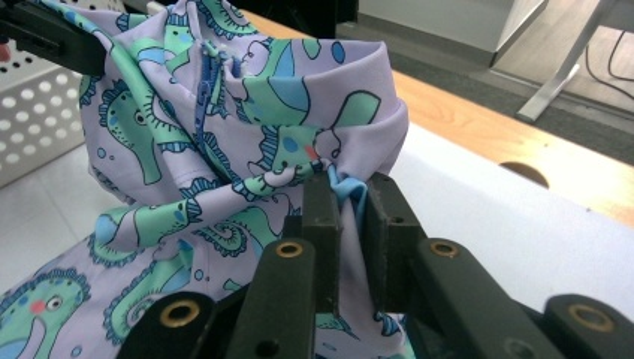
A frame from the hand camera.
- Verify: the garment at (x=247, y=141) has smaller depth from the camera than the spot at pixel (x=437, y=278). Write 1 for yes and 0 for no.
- 0
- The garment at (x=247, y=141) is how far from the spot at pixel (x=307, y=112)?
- About 45 mm.
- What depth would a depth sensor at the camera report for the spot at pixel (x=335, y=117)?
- About 114 mm.
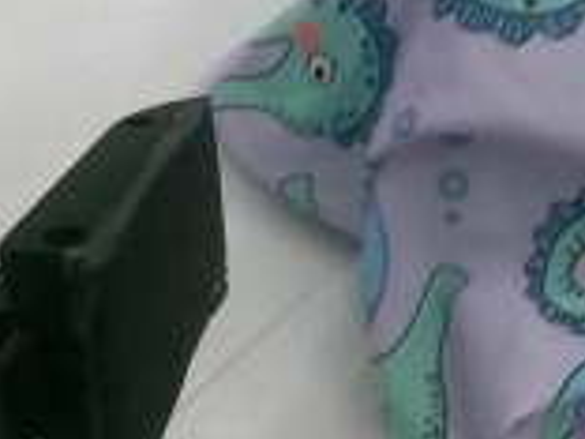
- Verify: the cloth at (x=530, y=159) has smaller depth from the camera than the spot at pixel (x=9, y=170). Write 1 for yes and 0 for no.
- 1
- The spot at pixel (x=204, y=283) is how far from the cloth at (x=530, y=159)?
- About 88 mm.
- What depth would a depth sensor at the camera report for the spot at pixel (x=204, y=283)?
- About 109 mm.
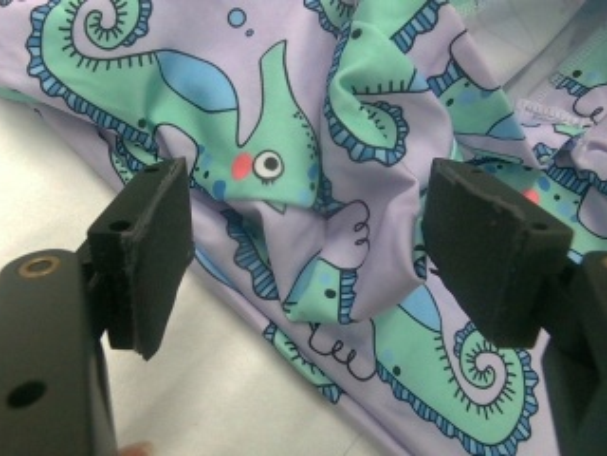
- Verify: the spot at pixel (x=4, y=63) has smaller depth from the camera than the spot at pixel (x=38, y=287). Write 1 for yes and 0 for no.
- 0
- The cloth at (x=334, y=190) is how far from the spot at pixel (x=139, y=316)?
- About 63 mm.
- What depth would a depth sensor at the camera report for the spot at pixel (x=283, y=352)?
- About 126 mm.
